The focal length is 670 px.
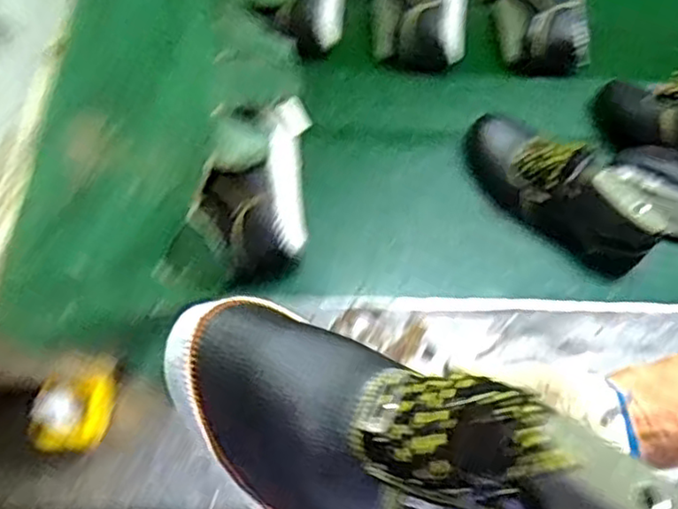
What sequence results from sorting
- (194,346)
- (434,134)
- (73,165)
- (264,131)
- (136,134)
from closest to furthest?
(194,346)
(73,165)
(136,134)
(264,131)
(434,134)

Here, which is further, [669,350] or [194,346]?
[669,350]

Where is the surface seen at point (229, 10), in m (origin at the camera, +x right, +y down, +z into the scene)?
(-0.137, -0.311, 0.864)

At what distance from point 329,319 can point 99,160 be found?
0.295 meters

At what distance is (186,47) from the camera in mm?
796

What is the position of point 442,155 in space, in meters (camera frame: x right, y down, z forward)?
(0.141, -0.136, 0.902)

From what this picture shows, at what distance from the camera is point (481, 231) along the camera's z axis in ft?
2.883

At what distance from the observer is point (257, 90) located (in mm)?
867

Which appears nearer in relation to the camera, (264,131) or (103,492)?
(103,492)

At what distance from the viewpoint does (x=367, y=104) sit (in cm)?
92.5

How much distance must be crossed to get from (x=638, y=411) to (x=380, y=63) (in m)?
0.664

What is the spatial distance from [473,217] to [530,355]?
21.7cm

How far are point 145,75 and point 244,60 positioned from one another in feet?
0.572

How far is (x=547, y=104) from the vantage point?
0.906 metres

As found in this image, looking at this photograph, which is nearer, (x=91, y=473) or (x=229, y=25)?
(x=91, y=473)

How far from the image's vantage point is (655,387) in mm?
429

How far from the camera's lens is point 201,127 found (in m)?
0.788

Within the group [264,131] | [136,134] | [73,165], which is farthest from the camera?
[264,131]

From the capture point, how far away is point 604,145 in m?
0.887

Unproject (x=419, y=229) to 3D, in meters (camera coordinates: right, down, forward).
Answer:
(0.110, -0.034, 0.893)

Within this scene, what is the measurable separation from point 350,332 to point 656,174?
42.6 centimetres

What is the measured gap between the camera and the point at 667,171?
2.605ft

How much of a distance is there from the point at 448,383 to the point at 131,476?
1.568ft
